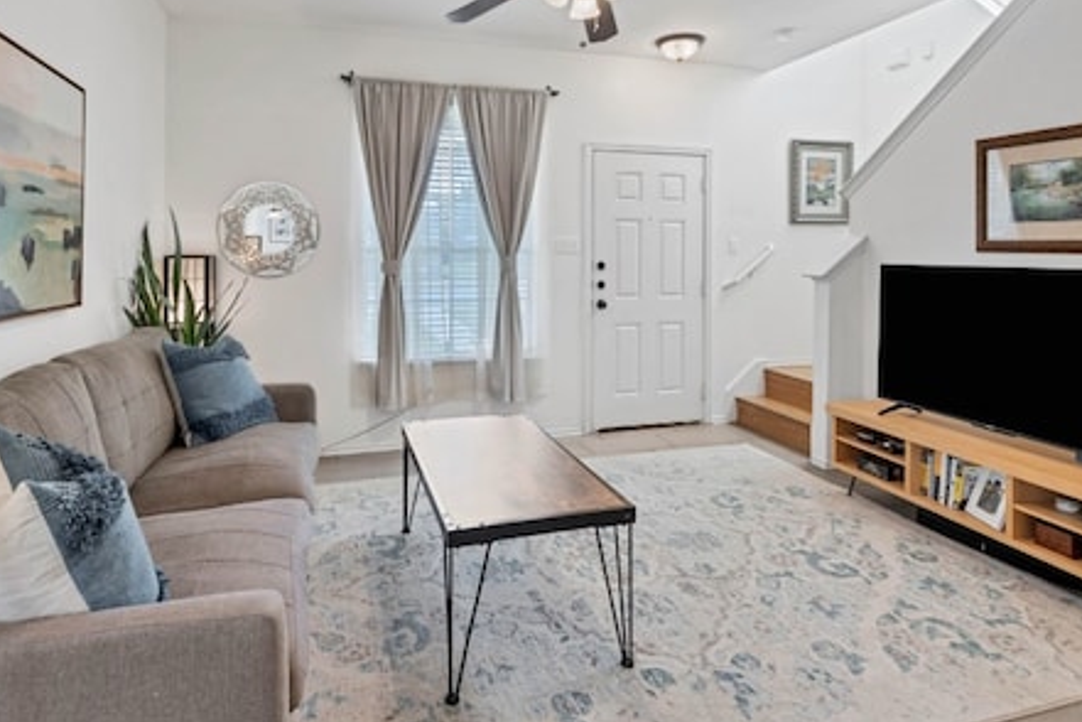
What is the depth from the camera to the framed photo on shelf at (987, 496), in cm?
270.3
